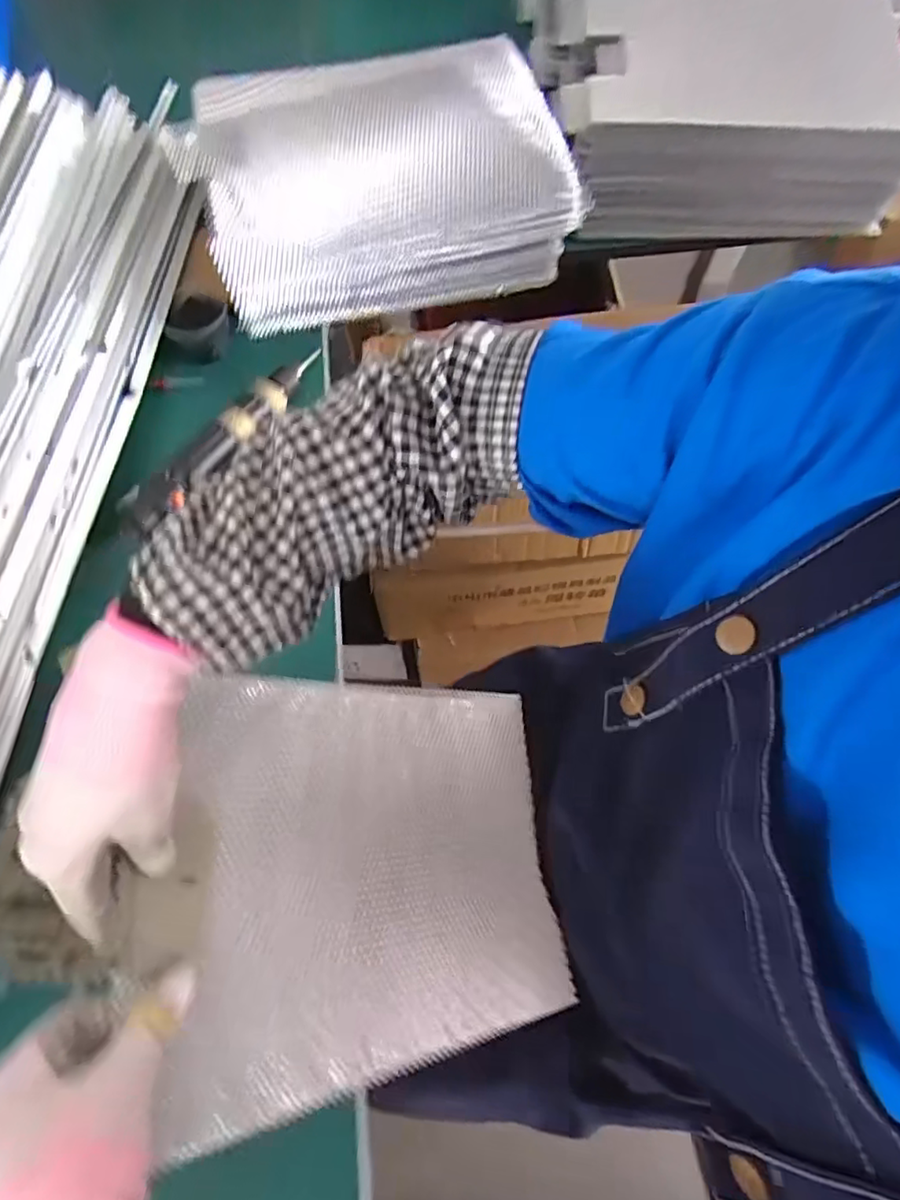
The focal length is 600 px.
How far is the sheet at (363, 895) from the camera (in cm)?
45.4
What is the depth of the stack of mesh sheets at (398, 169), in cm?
64.8
